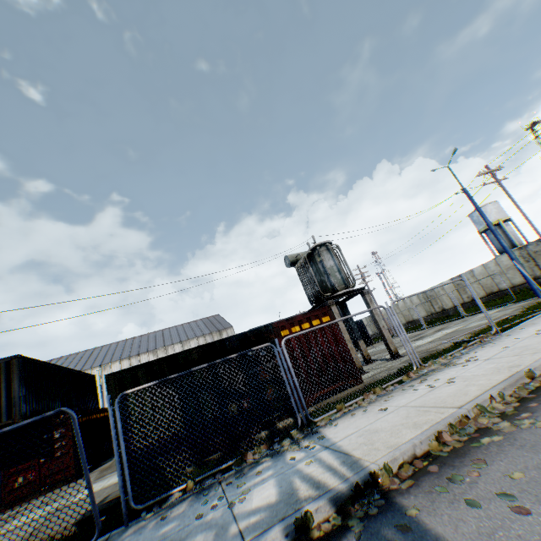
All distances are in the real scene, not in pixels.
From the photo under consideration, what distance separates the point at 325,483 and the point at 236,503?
1457 mm

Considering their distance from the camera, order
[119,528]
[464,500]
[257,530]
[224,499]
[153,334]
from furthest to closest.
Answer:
[153,334]
[119,528]
[224,499]
[257,530]
[464,500]

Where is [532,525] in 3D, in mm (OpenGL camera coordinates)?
(2104, -2043, -2168)

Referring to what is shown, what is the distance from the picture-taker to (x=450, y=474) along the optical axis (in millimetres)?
3180

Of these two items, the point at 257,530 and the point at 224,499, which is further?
the point at 224,499

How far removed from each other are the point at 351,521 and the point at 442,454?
1603 mm

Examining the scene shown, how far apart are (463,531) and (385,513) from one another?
81 centimetres

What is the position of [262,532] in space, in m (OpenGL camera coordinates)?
(-0.09, -2.96, -3.05)

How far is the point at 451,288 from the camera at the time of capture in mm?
29453

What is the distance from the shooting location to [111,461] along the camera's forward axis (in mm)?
14656

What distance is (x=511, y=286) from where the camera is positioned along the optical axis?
960 inches

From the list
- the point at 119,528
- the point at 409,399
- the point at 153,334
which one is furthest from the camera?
the point at 153,334

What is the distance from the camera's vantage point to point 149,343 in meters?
52.4

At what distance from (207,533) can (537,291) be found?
20.0 metres

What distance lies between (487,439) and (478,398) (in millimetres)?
1092

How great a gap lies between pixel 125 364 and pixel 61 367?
3339 centimetres

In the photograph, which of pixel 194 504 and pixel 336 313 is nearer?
pixel 194 504

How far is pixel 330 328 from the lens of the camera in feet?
33.8

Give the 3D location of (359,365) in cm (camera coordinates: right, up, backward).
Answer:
(388, -414, -1178)

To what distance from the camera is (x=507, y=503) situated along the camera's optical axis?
8.11ft

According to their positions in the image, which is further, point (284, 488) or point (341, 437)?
point (341, 437)

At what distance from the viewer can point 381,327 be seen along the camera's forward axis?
1290 centimetres

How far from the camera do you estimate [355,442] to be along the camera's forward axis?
4617 millimetres
